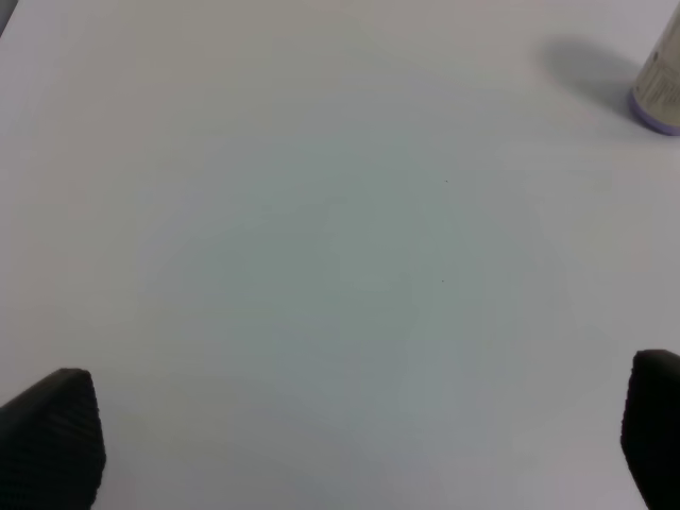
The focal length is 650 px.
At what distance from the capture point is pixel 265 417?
0.357 m

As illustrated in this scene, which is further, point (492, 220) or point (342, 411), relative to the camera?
point (492, 220)

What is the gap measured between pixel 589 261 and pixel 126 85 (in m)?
0.354

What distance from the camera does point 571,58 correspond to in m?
0.542

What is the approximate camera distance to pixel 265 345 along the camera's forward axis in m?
0.381

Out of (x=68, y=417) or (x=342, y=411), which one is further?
(x=342, y=411)

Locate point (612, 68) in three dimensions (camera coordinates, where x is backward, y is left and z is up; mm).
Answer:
(-539, -222, 155)

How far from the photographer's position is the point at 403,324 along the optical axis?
394mm

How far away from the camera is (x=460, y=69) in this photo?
525 millimetres

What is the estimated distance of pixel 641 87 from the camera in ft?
1.636

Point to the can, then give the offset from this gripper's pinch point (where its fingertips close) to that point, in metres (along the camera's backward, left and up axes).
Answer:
(661, 89), offset (-0.360, -0.230, 0.150)

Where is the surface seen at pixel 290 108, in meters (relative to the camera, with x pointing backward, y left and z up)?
(-0.488, 0.040, 0.111)

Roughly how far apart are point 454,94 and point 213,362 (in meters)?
0.283

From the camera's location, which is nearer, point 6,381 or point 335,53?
point 6,381

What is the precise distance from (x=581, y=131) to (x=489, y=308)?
0.181 metres

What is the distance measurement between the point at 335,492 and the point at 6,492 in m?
0.266

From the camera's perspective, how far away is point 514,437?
0.360m

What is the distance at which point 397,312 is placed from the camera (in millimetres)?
399
